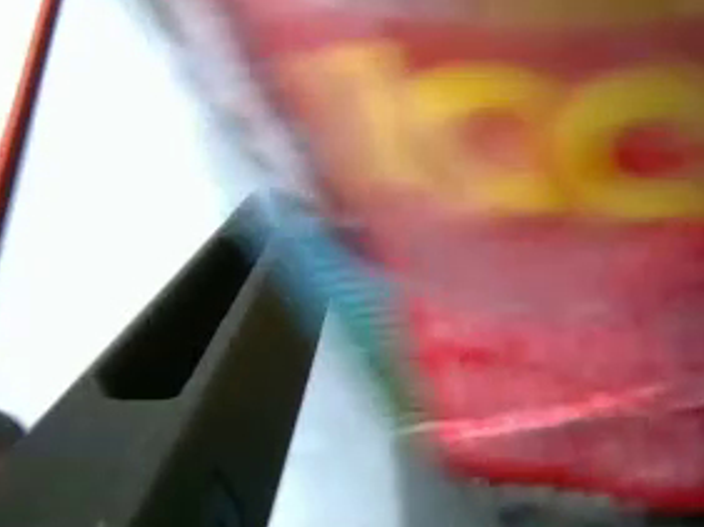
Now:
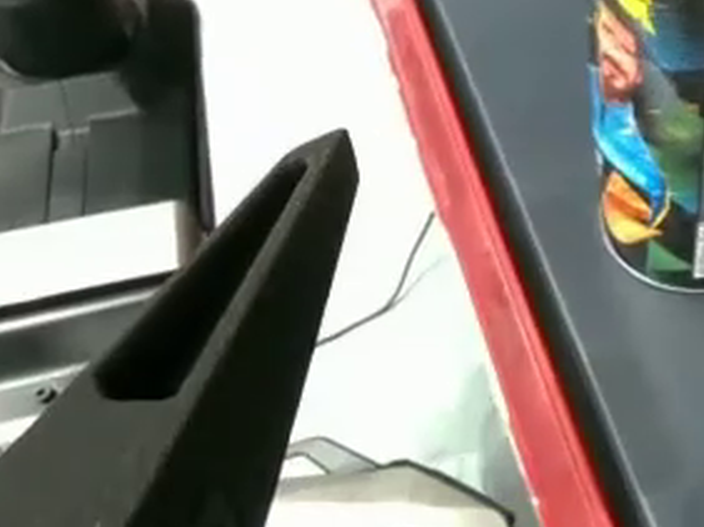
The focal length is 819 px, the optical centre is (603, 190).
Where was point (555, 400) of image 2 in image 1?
out of view
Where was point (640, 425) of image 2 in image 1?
out of view
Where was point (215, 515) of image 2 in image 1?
on the gripper
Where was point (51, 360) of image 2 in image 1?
out of view
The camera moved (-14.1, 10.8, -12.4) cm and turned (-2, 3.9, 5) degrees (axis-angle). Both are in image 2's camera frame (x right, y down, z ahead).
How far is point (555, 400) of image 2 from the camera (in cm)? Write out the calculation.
Match in image 1: out of view, so can't triangulate
Depth by eye ≈ 27.6 cm
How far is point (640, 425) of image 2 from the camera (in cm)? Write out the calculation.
Match in image 1: out of view, so can't triangulate
Depth by eye ≈ 26.6 cm
